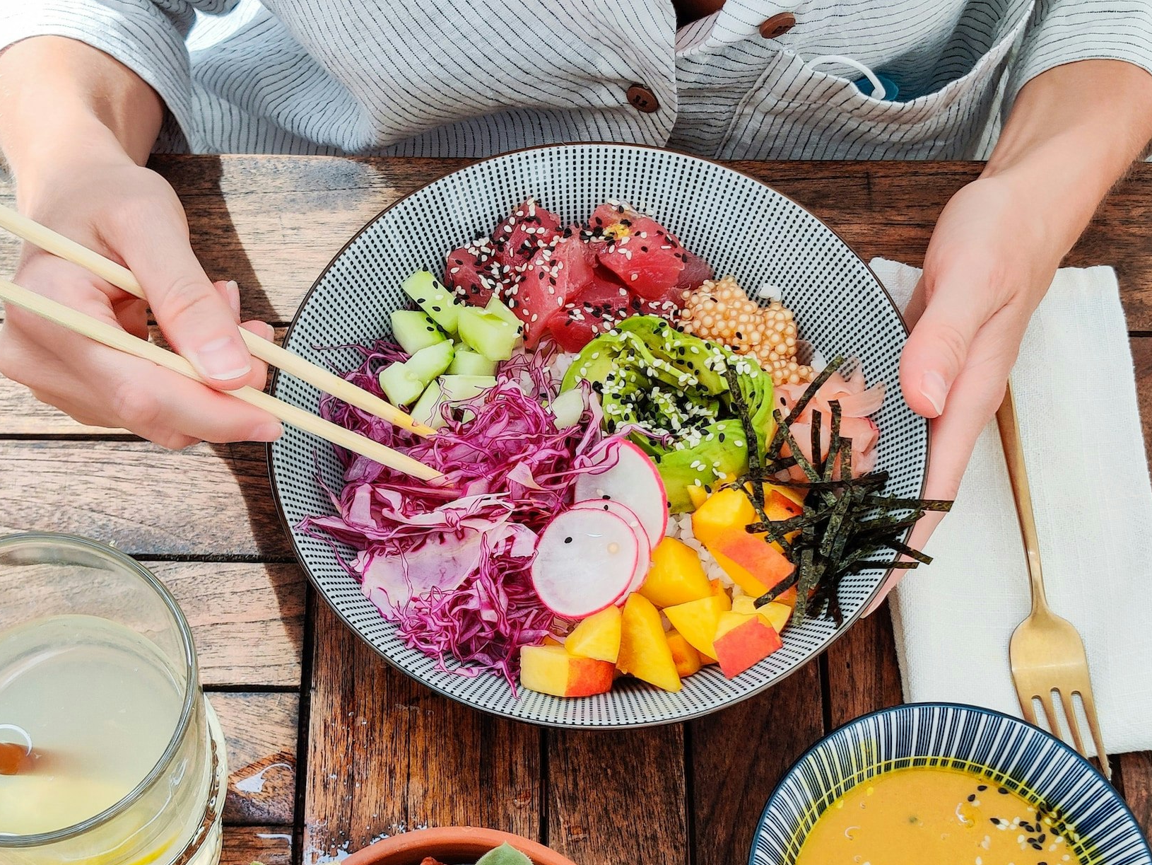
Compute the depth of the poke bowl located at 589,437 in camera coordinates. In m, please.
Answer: approximately 0.444 m
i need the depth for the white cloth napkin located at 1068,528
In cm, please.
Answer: approximately 44.5 cm
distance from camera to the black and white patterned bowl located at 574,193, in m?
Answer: approximately 0.461 m
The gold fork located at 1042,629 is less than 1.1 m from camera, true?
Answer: yes
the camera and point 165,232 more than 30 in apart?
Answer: no
